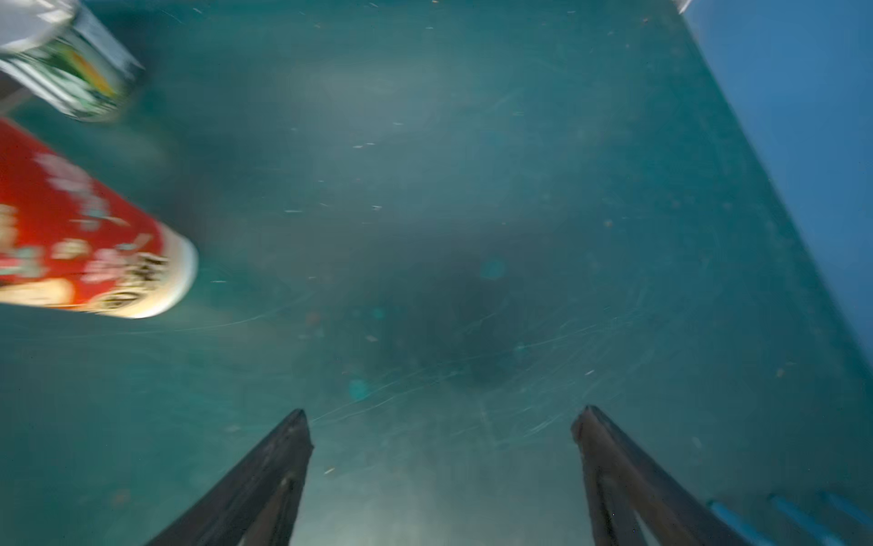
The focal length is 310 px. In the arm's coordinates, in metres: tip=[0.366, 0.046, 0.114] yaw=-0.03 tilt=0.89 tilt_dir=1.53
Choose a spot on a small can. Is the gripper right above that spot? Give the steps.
Small can: at (74, 42)
Going straight down, the gripper lands at: (434, 423)
Offset right in the image ≈ -0.281 m
Offset up in the image ≈ 0.244 m
Image right, in the arm's axes = (cos(yaw), sin(yaw)) = (cos(-0.03), sin(-0.03)) = (1.000, -0.030)
Image up, in the arm's axes = (-sin(yaw), cos(yaw)) = (0.030, 1.000)
Move = offset right × image right + offset up × image up = -0.281 × (1.000, -0.030) + 0.244 × (0.030, 1.000) = (-0.274, 0.252) m
Goal = tip + move = (0.366, 0.046) + (-0.274, 0.252) = (0.092, 0.298) m
Length of the move = √((-0.274)² + 0.252²) = 0.372 m
Lined up (within 0.02 m)? 0.372 ≥ 0.02, so no
